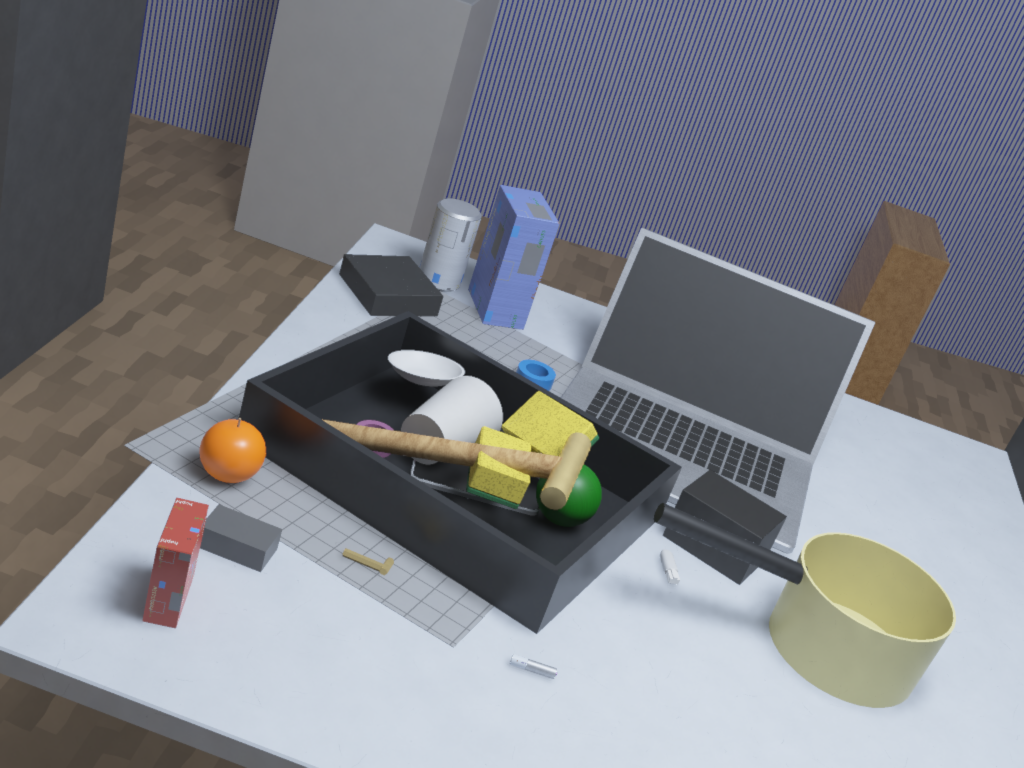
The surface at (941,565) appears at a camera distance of five feet.
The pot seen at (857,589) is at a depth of five feet.
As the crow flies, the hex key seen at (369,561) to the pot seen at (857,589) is two feet.
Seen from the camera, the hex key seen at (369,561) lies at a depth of four feet.
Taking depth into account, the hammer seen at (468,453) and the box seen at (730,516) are one foot apart.
